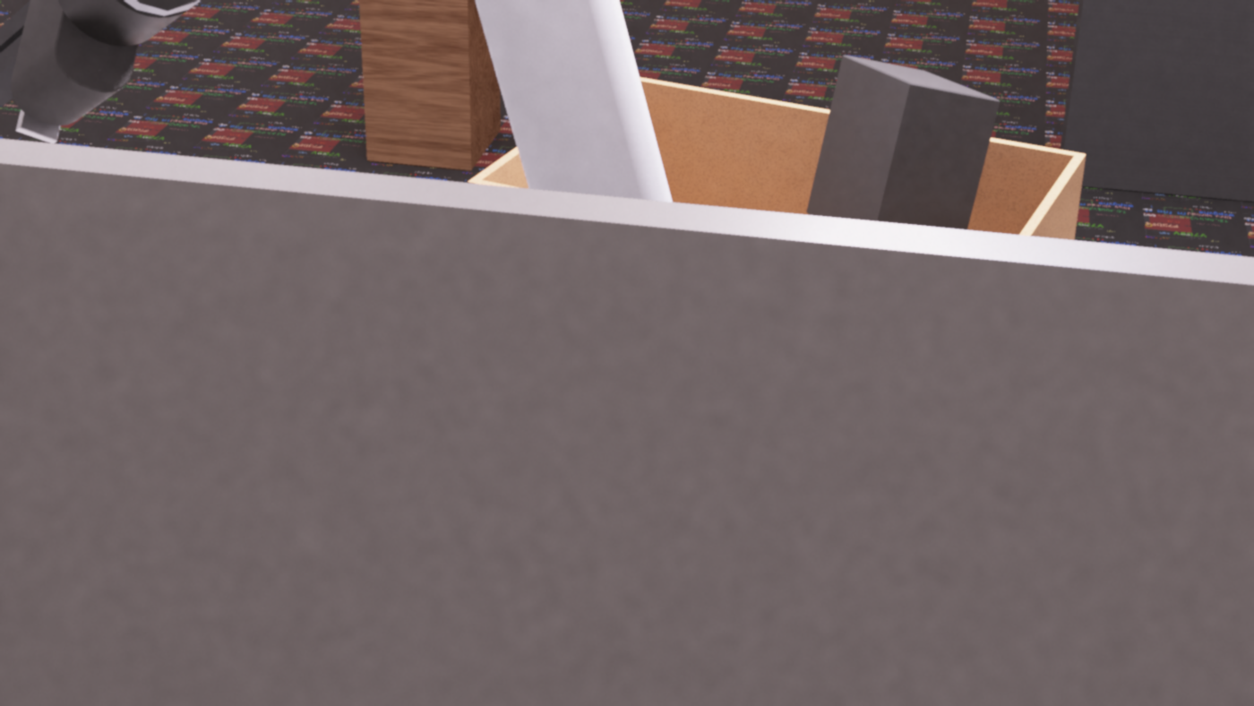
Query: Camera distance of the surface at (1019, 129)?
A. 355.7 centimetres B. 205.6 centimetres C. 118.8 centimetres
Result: A. 355.7 centimetres
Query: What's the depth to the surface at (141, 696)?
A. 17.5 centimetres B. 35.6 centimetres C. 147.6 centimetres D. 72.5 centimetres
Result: D. 72.5 centimetres
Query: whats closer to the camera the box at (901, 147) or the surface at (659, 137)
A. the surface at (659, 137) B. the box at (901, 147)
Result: B. the box at (901, 147)
